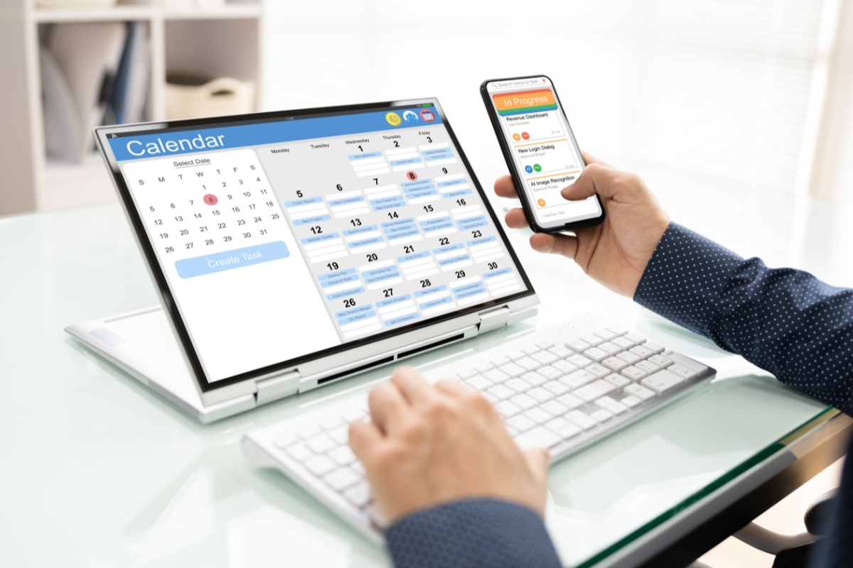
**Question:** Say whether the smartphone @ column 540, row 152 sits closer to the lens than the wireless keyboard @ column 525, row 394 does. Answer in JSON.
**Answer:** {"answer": false}

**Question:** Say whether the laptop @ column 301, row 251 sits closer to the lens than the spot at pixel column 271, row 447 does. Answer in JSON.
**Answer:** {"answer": false}

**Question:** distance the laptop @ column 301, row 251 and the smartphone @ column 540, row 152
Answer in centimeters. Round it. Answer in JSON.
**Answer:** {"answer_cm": 27}

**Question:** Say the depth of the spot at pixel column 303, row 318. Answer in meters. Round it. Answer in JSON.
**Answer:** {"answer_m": 0.93}

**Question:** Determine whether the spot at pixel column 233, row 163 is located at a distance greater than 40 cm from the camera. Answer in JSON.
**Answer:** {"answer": true}

